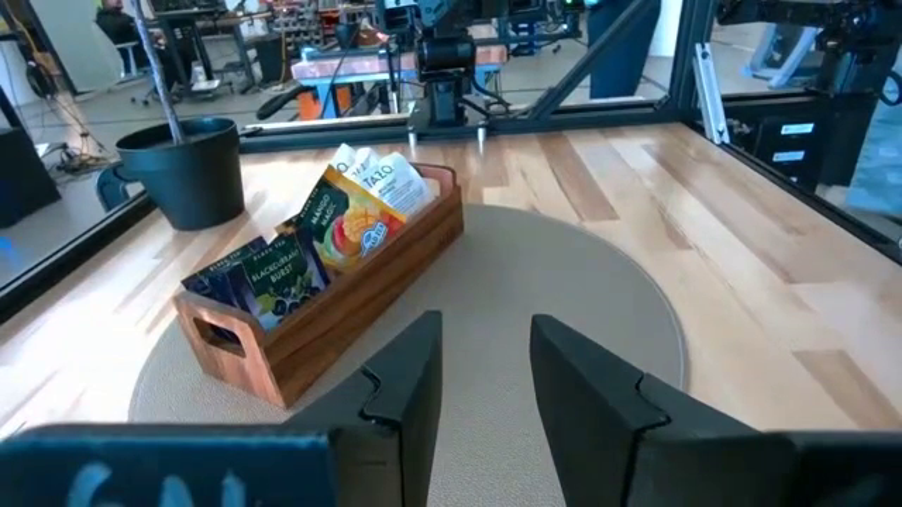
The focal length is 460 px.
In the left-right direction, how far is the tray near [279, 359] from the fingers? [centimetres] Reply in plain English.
The left/right gap between the gripper fingers and the tray near [279, 359] measures 11.4 cm to the left.
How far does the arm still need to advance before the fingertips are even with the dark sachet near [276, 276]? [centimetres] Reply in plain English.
Measured along the approach axis, the fingertips are short of the dark sachet near [276, 276] by 18.2 cm.
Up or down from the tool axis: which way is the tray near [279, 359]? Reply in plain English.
In gripper coordinates, pointing straight at the tray near [279, 359] requires the gripper to move down.
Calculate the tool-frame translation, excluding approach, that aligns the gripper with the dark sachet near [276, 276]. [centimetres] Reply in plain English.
To line the gripper up with the dark sachet near [276, 276] in its own frame, it should move 12.8 cm to the left and 5.9 cm down.
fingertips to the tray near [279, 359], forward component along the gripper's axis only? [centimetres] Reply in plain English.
Along where the gripper points, the separation between its tips and the tray near [279, 359] is 13.6 cm.
